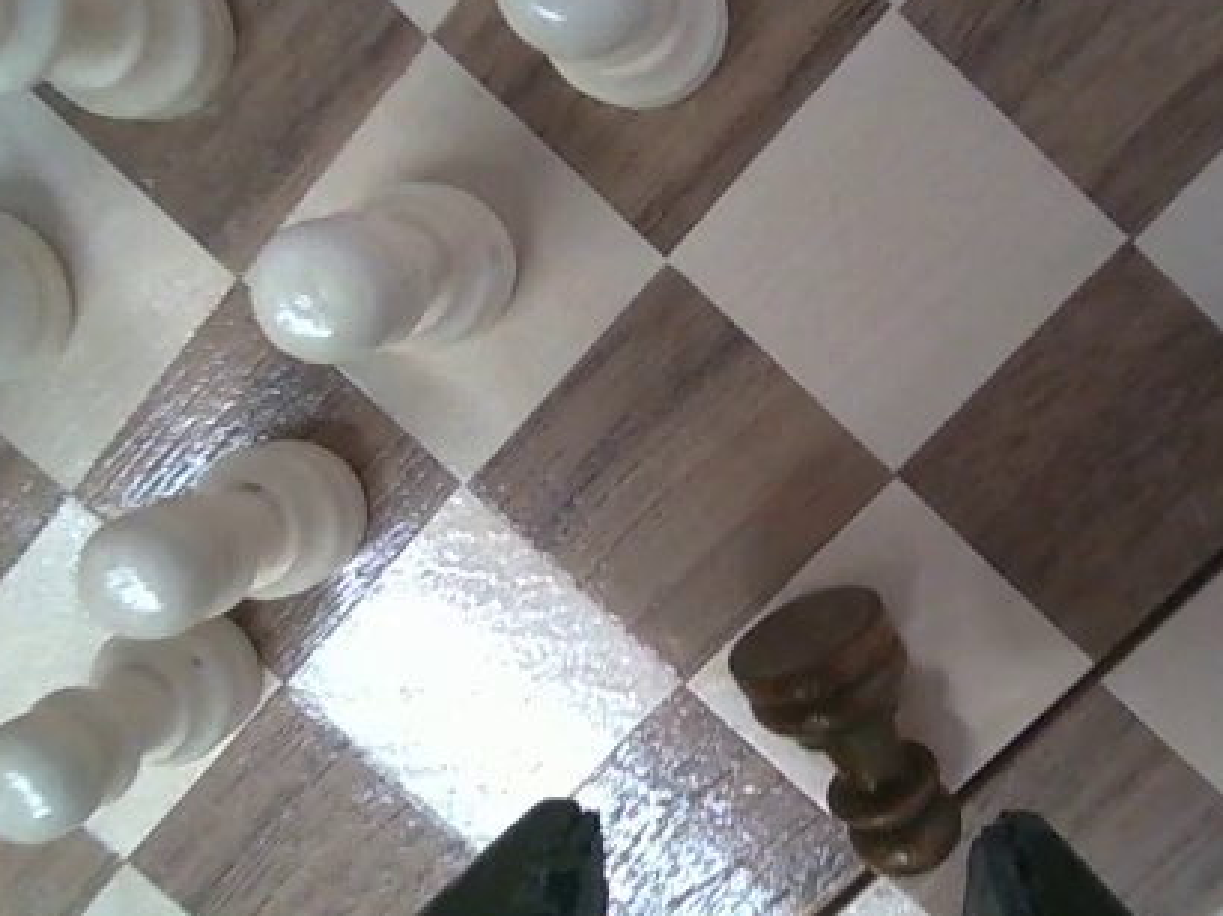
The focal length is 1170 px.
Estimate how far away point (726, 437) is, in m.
0.113
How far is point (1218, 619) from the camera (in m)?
0.113
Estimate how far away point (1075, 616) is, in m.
0.114
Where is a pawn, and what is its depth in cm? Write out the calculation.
Location: (407, 273)
Edges: (359, 213), (409, 347)
Size in the image = sqrt((409 - 359)^2 + (347 - 213)^2) = 143 px
True size ≈ 1.1 cm
Depth = focal length * true size / size in the image = 1170 * 1.1 / 143 = 9.0 cm
